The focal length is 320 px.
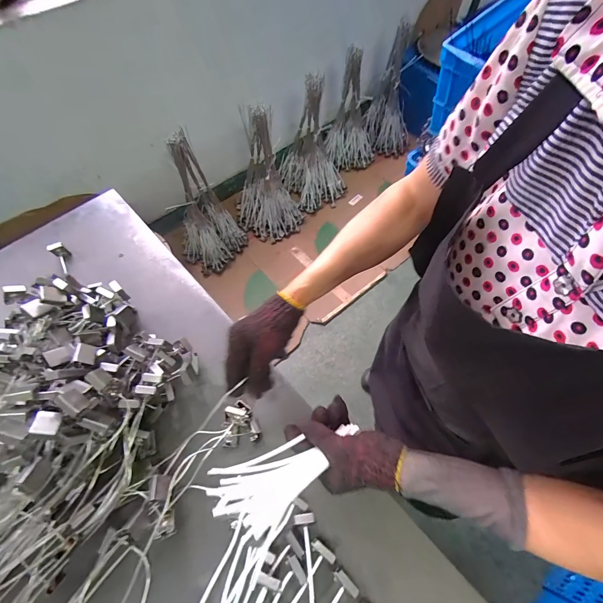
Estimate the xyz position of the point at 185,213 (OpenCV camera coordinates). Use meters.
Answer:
(-0.585, -0.446, 1.621)

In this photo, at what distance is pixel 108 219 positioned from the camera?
2.423ft

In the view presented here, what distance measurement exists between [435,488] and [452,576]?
211mm

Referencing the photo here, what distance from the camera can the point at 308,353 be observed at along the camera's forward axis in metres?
1.355

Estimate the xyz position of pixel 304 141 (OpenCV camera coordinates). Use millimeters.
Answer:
(12, -771, 1540)

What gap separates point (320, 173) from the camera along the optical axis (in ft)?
5.525

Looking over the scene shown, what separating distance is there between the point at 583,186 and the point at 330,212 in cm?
155.7

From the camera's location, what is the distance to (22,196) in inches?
48.85

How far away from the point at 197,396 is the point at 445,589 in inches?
18.00

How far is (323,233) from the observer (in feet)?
5.523

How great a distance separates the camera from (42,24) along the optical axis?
0.918 metres

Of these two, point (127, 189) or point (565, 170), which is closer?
point (565, 170)

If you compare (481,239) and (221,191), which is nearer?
(481,239)

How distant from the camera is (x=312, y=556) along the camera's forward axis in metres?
0.440

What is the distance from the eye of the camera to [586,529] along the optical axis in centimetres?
29.3

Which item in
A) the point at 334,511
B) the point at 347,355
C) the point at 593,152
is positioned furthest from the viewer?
the point at 347,355

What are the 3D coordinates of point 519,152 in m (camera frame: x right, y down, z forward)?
(0.149, -0.102, 0.220)

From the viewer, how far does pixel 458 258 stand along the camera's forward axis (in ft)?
0.974

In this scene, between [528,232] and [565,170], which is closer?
[565,170]

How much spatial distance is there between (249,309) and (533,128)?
1.318 metres

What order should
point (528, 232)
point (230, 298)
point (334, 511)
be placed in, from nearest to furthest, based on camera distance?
point (528, 232) < point (334, 511) < point (230, 298)

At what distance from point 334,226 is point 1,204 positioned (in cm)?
140.1

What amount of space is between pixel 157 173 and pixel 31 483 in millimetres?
1373
